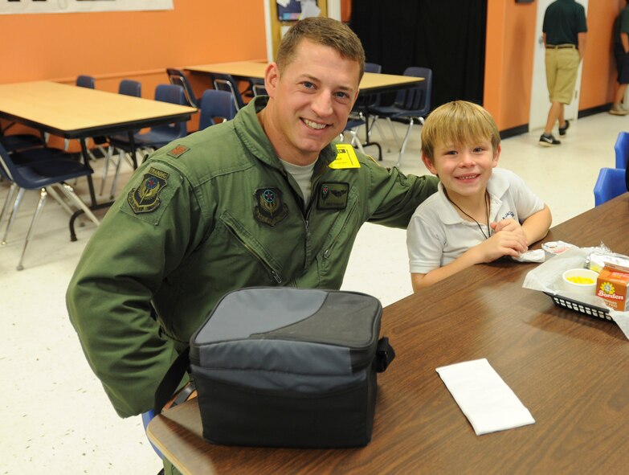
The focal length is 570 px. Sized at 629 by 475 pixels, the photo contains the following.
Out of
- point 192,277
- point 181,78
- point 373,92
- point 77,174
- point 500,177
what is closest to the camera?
point 192,277

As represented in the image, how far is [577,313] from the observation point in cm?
118

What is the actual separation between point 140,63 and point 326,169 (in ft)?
18.3

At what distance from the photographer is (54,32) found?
18.8 feet

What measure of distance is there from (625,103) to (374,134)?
374cm

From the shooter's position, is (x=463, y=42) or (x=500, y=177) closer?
(x=500, y=177)

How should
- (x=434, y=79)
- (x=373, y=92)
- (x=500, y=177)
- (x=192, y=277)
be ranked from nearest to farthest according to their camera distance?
(x=192, y=277) < (x=500, y=177) < (x=373, y=92) < (x=434, y=79)

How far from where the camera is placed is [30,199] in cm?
490

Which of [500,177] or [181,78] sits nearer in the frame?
[500,177]

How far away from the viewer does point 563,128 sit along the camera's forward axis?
6.32m

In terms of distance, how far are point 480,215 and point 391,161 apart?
390 centimetres

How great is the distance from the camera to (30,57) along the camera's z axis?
5.63 metres

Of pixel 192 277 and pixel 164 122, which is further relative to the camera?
pixel 164 122

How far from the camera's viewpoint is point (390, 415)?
894mm

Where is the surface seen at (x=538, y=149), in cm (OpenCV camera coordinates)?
(226, -88, 579)

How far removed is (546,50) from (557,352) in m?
5.69

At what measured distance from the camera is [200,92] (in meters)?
6.87

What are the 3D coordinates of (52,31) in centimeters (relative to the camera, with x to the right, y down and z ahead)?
(-260, -204, 570)

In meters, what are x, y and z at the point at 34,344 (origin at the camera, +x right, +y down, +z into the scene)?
(-1.27, 0.48, 2.61)

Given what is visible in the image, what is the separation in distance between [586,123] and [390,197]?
6.38 metres

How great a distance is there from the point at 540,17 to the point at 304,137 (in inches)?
228

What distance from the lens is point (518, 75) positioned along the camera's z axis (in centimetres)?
612

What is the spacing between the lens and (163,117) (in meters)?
3.81
